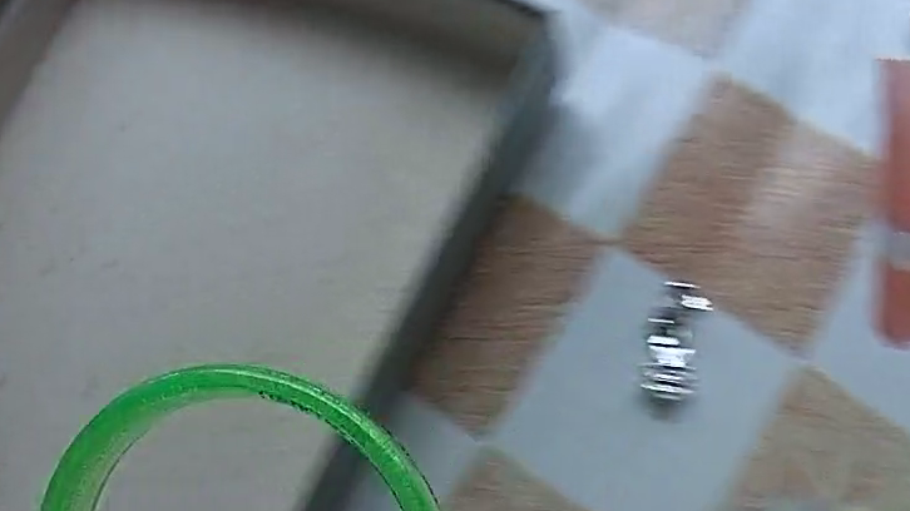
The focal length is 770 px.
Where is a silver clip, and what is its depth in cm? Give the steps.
Pixel: (669, 330)
Endpoints: (659, 404), (686, 283)
Apparent size = √((686 - 659)² + (404 - 283)²) = 124 px
Actual size ≈ 3.5 cm
Distance = focal length × actual size / apparent size = 770 × 3.5 / 124 = 21.7 cm
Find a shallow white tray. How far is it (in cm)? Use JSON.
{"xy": [202, 137], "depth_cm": 24.4}
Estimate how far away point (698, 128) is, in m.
0.212
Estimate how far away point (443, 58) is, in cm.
22.8
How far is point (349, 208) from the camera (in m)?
0.229
